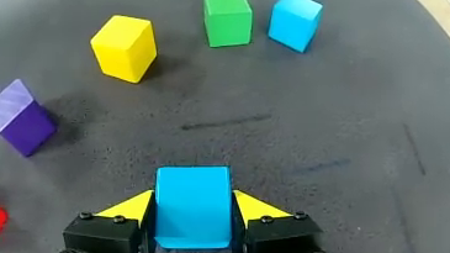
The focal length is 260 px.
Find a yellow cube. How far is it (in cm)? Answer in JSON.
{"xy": [125, 47], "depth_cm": 14.7}
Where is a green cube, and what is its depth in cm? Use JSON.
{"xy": [226, 9], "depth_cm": 16.9}
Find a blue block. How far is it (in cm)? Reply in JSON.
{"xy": [192, 194], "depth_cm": 9.6}
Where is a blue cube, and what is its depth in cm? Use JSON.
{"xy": [295, 15], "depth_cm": 16.7}
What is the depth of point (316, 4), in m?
0.174
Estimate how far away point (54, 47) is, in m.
0.196
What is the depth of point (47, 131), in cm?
14.1
